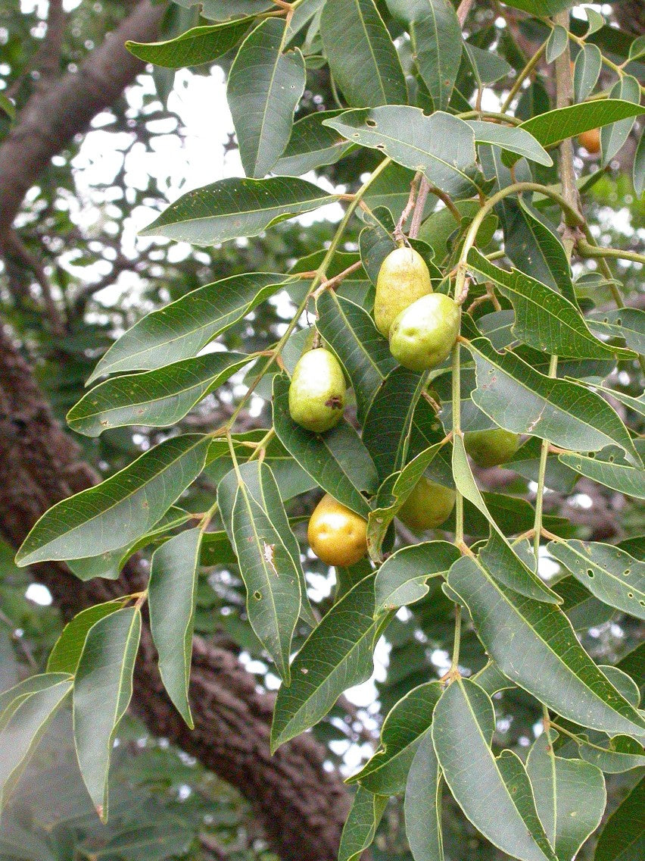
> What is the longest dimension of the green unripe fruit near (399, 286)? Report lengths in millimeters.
30
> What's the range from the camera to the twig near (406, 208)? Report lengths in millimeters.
488
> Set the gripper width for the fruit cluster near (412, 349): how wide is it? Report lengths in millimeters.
81
